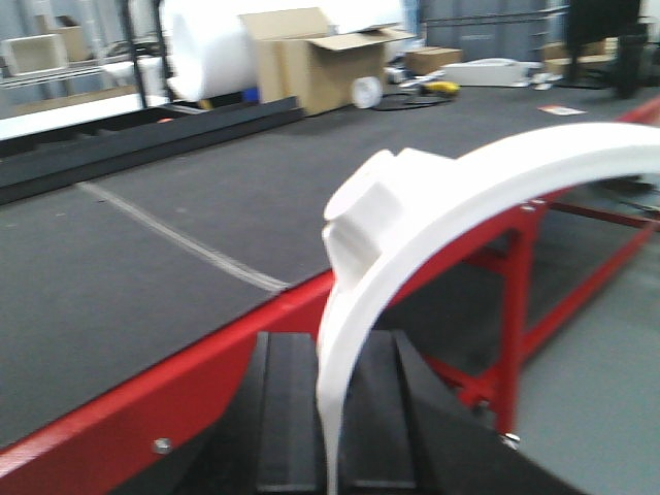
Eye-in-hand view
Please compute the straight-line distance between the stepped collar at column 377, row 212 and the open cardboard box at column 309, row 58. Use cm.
164.9
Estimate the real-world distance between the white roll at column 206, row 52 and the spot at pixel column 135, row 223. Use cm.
102.2
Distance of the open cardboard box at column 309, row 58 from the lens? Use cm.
165.3
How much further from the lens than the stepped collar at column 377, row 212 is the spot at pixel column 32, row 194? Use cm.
115.6
